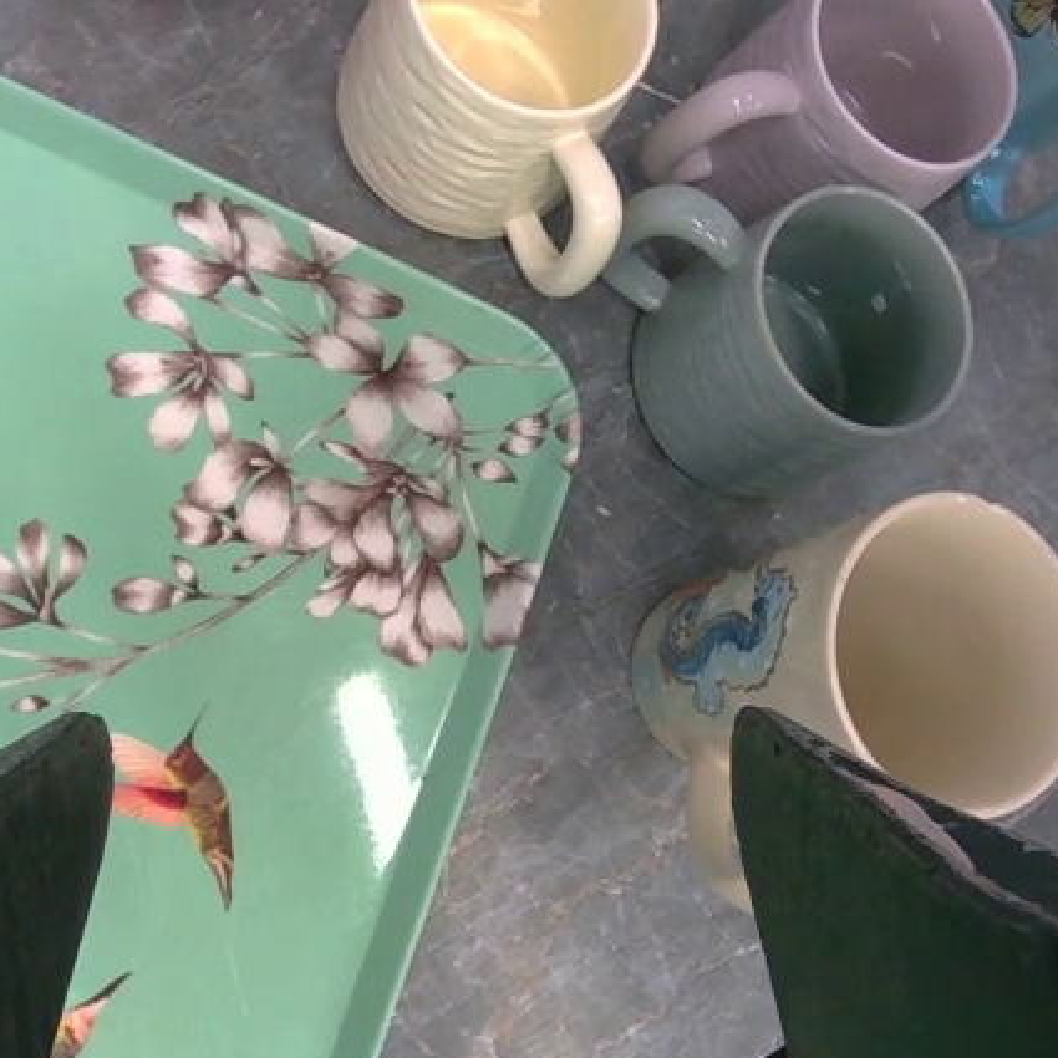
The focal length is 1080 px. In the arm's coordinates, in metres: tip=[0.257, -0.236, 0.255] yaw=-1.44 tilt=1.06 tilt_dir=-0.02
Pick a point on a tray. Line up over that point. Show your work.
Tray: pixel (80, 449)
Where the gripper would land: (245, 757)
Error right in the picture ≈ -0.060 m
Error up in the picture ≈ 0.106 m
Picture right, in the arm's axes = (cos(yaw), sin(yaw)) = (cos(-1.44), sin(-1.44)) = (0.130, -0.991)
Picture up, in the arm's axes = (-sin(yaw), cos(yaw)) = (0.991, 0.130)
Move = error right * picture right + error up * picture up = -0.060 * (0.130, -0.991) + 0.106 * (0.991, 0.130) = (0.097, 0.073) m
New position = tip + move = (0.257, -0.236) + (0.097, 0.073) = (0.354, -0.163) m
Distance to move = sqrt(0.097^2 + 0.073^2) = 0.121 m
Lined up before moving (within 0.02 m)? 0.121 >= 0.02, so no
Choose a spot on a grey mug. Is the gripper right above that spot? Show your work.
Grey mug: pixel (805, 334)
Where the gripper would land: (245, 757)
Error right in the picture ≈ 0.231 m
Error up in the picture ≈ 0.177 m
Picture right, in the arm's axes = (cos(yaw), sin(yaw)) = (cos(-1.44), sin(-1.44)) = (0.130, -0.991)
Picture up, in the arm's axes = (-sin(yaw), cos(yaw)) = (0.991, 0.130)
Move = error right * picture right + error up * picture up = 0.231 * (0.130, -0.991) + 0.177 * (0.991, 0.130) = (0.205, -0.206) m
New position = tip + move = (0.257, -0.236) + (0.205, -0.206) = (0.462, -0.442) m
Distance to move = sqrt(0.205^2 + (-0.206)^2) = 0.291 m
Lined up (within 0.02 m)? 0.291 >= 0.02, so no
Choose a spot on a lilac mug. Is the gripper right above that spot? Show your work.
Lilac mug: pixel (842, 130)
Where the gripper would land: (245, 757)
Error right in the picture ≈ 0.197 m
Error up in the picture ≈ 0.220 m
Picture right, in the arm's axes = (cos(yaw), sin(yaw)) = (cos(-1.44), sin(-1.44)) = (0.130, -0.991)
Picture up, in the arm's axes = (-sin(yaw), cos(yaw)) = (0.991, 0.130)
Move = error right * picture right + error up * picture up = 0.197 * (0.130, -0.991) + 0.220 * (0.991, 0.130) = (0.244, -0.167) m
New position = tip + move = (0.257, -0.236) + (0.244, -0.167) = (0.501, -0.403) m
Distance to move = sqrt(0.244^2 + (-0.167)^2) = 0.296 m
Lined up (within 0.02 m)? 0.296 >= 0.02, so no
